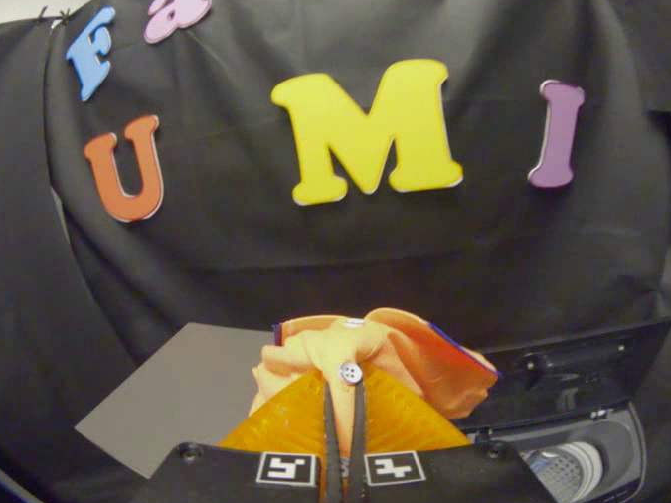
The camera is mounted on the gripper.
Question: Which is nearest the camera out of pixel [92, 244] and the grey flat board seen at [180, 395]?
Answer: grey flat board seen at [180, 395]

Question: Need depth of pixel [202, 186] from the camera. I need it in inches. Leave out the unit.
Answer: 27.0

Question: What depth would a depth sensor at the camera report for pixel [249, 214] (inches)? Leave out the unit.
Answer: 27.6

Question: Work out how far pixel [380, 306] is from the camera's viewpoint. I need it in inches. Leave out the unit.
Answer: 30.0

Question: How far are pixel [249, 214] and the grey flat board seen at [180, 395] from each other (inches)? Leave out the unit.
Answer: 19.6

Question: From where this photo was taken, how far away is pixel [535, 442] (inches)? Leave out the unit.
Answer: 13.5

